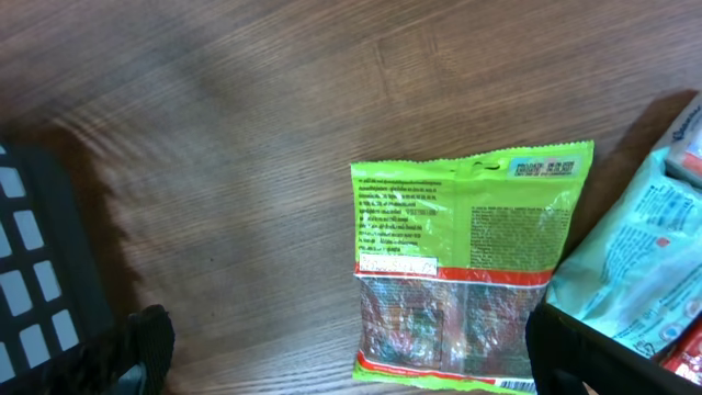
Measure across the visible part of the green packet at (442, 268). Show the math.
Physical span ≈ 12.3 cm
Opposite edges: (355, 269), (554, 267)
Apparent span = √((554 - 355)² + (269 - 267)²) = 199 px
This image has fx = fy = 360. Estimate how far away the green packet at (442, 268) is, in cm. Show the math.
Distance = focal length · physical span / apparent span = 360 · 12.3 / 199 = 22.3 cm
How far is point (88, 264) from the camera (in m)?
0.28
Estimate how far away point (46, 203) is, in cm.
25.1
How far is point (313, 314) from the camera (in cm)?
27.0
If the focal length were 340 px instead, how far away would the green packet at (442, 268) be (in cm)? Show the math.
Distance = focal length · physical span / apparent span = 340 · 12.3 / 199 = 21.0 cm
